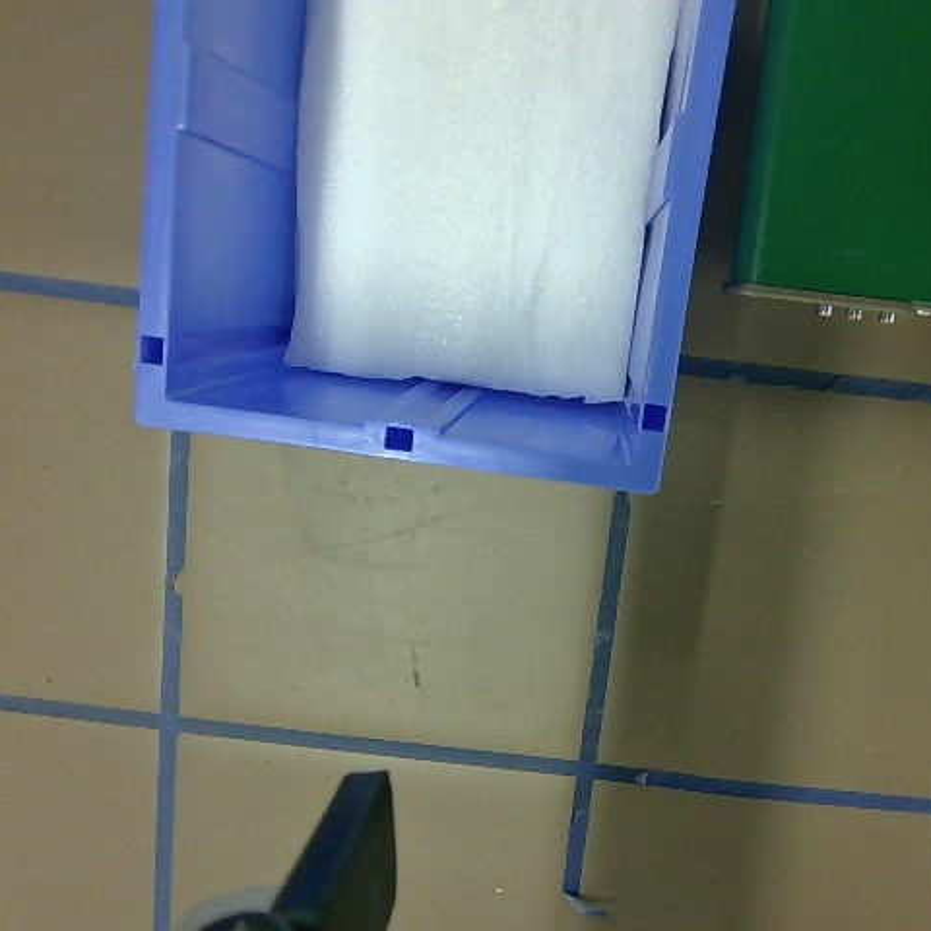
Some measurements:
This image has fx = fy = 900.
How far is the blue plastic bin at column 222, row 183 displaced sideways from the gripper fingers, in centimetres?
left: 15.9
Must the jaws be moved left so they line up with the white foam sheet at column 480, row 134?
Yep.
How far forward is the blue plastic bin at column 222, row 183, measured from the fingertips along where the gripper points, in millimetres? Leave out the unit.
212
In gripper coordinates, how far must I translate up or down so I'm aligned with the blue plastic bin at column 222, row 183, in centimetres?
up: 14.9
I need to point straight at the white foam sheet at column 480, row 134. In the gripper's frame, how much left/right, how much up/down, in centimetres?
left: 6.4; up: 18.5
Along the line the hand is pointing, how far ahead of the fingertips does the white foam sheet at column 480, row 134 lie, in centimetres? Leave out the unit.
27.9
